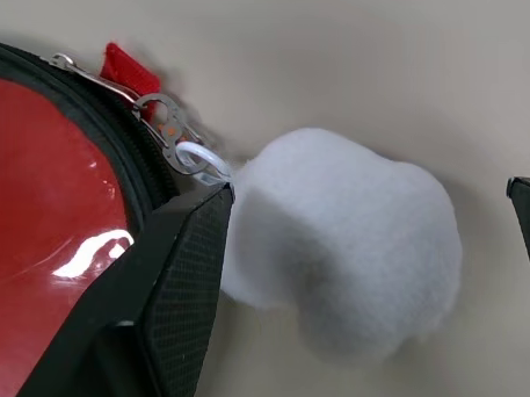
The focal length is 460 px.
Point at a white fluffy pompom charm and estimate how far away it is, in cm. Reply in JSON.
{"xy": [342, 233], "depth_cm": 10.7}
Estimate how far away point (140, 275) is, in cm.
6.4
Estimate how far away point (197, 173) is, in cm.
14.3
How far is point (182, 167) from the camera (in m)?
0.143
